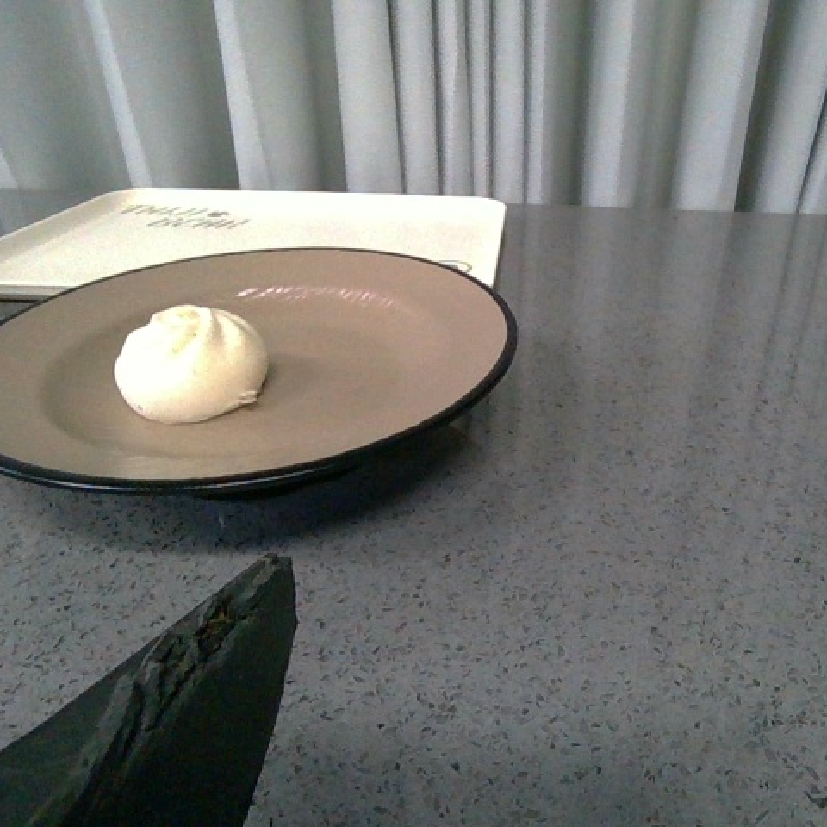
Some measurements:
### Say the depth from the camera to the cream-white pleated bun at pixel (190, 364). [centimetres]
26.2 centimetres.

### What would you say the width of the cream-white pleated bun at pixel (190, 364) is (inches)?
2.3 inches.

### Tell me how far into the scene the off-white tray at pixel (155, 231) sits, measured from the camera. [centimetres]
59.7 centimetres.

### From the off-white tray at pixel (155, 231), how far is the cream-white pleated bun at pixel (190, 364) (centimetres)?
40.8 centimetres.

